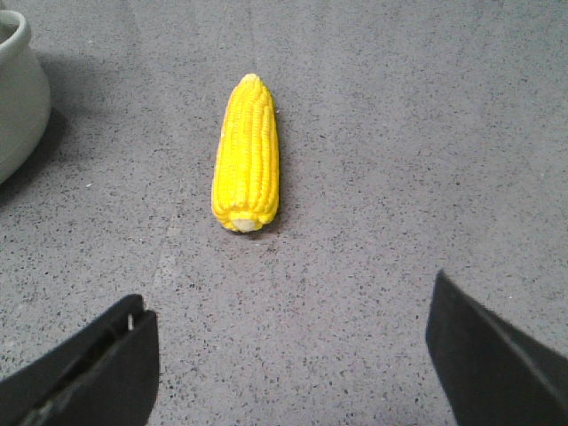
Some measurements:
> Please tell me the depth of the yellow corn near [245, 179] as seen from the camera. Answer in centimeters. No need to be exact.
32 centimeters
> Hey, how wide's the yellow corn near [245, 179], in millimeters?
49 millimeters
